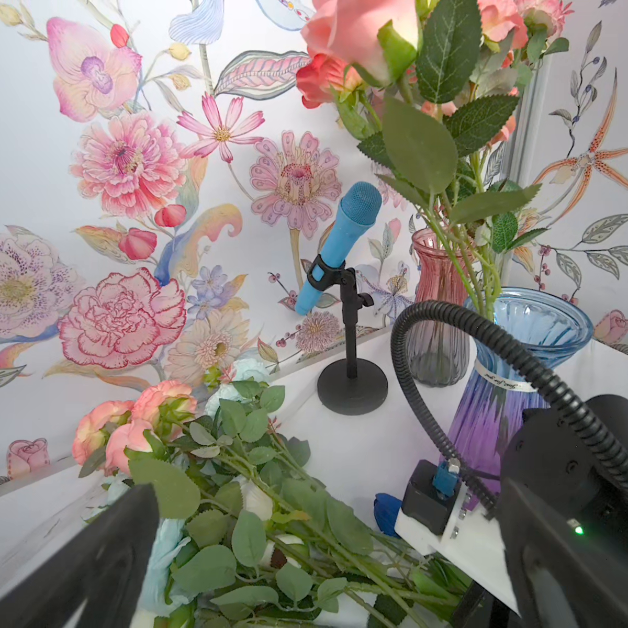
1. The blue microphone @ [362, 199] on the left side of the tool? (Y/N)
N
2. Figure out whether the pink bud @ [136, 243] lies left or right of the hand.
I'd say left.
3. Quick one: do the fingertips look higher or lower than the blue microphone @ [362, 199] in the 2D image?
The fingertips are lower in the 2D image.
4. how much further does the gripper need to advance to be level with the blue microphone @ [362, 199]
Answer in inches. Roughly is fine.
Approximately 14 in.
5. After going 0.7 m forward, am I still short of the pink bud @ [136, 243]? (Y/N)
N
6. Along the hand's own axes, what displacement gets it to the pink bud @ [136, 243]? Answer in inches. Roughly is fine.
Go 10 in to the left, 2 in down and 15 in forward.
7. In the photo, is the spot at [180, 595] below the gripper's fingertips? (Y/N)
Y.
